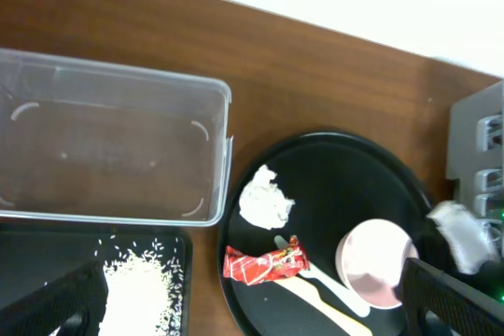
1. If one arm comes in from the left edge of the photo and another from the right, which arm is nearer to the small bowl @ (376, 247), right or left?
right
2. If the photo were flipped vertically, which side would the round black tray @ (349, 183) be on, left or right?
right
